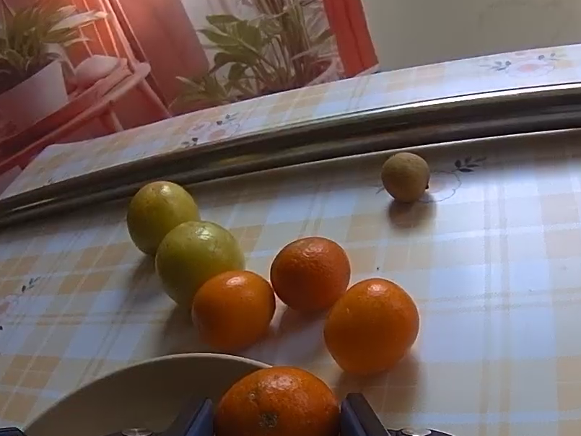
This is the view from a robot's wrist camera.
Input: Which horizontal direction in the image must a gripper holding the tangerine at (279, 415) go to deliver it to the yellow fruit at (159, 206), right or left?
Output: left
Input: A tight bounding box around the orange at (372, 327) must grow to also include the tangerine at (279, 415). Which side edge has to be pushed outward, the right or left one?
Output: left
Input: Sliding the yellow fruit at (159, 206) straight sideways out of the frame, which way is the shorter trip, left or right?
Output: left
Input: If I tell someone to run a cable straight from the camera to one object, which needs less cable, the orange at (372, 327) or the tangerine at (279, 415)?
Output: the tangerine
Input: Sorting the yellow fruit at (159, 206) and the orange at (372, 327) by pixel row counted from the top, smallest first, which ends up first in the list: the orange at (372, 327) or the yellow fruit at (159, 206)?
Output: the yellow fruit
